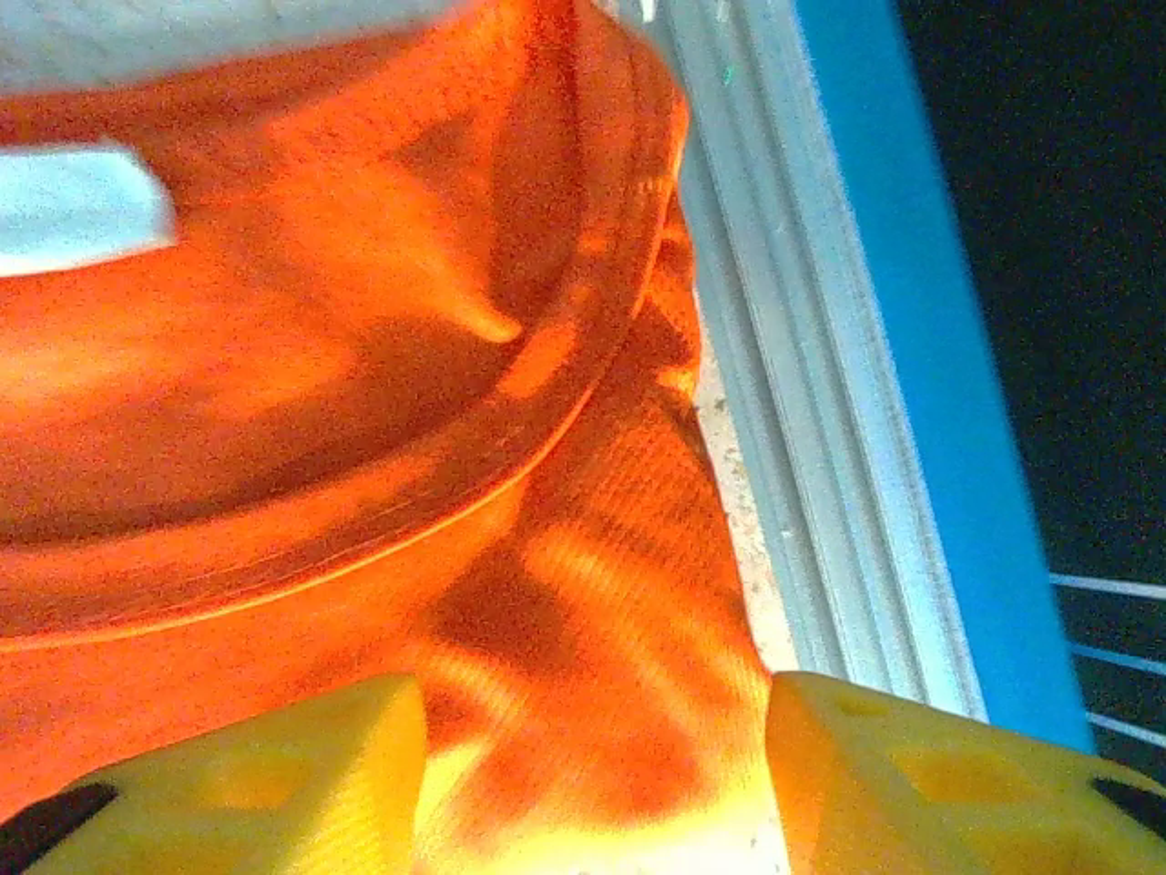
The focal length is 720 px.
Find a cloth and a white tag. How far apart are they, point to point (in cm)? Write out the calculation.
Cloth: pixel (365, 383), depth ≈ 11.6 cm
White tag: pixel (73, 205), depth ≈ 9.9 cm
Offset in the image plane ≈ 4.3 cm
Depth offset = 11.6 - 9.9 = 1.7 cm
Total distance = √(offset in the image plane² + depth offset²) = √(4.3² + 1.7²) = 4.6 cm
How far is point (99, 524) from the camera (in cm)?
10.3
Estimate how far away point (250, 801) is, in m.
0.073
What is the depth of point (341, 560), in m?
0.108
